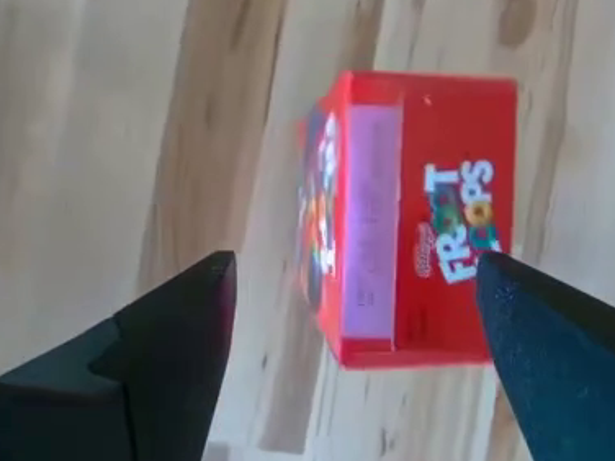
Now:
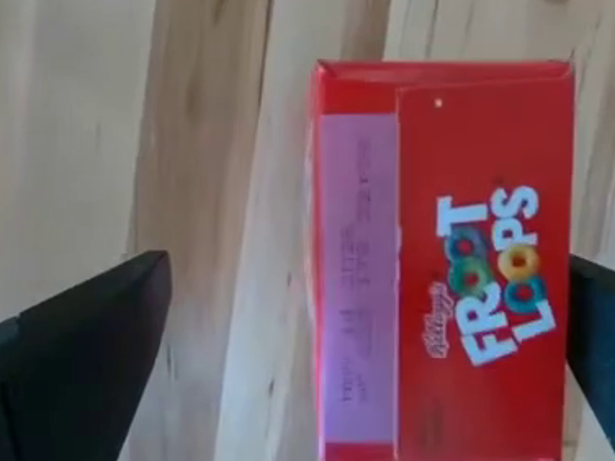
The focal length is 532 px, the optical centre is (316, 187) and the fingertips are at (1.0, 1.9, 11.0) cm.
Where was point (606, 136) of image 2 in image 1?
[546, 161]
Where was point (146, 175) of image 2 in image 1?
[165, 172]
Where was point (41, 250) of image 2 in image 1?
[67, 239]
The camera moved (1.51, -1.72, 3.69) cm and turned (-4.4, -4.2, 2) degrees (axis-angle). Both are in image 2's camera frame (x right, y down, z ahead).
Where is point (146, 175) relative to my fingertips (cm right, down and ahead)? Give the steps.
In image 1: (165, 172)
Lens distortion: small
Without the rotation = (165, 172) rotated by (4.4, 4.2, -2) degrees = (205, 136)
Disparity in x = 205 − 146 = 59 px
Pixels from centre = 205 − 316 = -111 px
Depth = (focal length × move right − pixels from centre × move ahead) ÷ disparity = (532 × 1.51 − (-111) × 3.69) ÷ 59 = (803.32 − (-409.59)) ÷ 59 = 1212.91 ÷ 59 = 20.6 cm
Right of the camera = (x − centre x) × depth ÷ focal length = (146 − 316) × 20.6 ÷ 532 = -6.6 cm
Down from the camera = (y − centre y) × depth ÷ focal length = (175 − 187) × 20.6 ÷ 532 = -0.5 cm
From the fingertips = (right, down, depth) − fingertips = (-6.6, -0.5, 20.6) − (1.0, 1.9, 11.0) = (-7.6, -2.4, 9.6) cm
If I closed now, would that point be between the fingertips? no
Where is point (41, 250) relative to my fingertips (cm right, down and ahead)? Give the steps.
In image 1: (67, 239)
Lens distortion: small
Without the rotation = (67, 239) rotated by (4.4, 4.2, -2) degrees = (115, 205)
Disparity in x = 115 − 41 = 74 px
Pixels from centre = 115 − 316 = -201 px
Depth = (focal length × move right − pixels from centre × move ahead) ÷ disparity = (532 × 1.51 − (-201) × 3.69) ÷ 74 = (803.32 − (-741.69)) ÷ 74 = 1545.01 ÷ 74 = 20.9 cm
Right of the camera = (x − centre x) × depth ÷ focal length = (41 − 316) × 20.9 ÷ 532 = -10.8 cm
Down from the camera = (y − centre y) × depth ÷ focal length = (250 − 187) × 20.9 ÷ 532 = 2.5 cm
From the fingertips = (right, down, depth) − fingertips = (-10.8, 2.5, 20.9) − (1.0, 1.9, 11.0) = (-11.8, 0.6, 9.9) cm
If I closed now, would that point be between the fingertips? no
